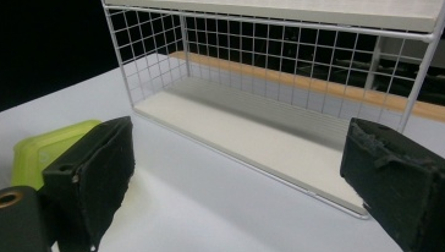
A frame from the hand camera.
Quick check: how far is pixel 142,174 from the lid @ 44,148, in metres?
0.132 m.

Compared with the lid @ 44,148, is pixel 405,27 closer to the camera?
Yes.

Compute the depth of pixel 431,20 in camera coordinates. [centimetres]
19.1 cm.

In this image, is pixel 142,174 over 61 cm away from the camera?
No.

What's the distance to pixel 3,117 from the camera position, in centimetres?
49.6 cm.

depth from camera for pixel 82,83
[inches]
23.9 in.

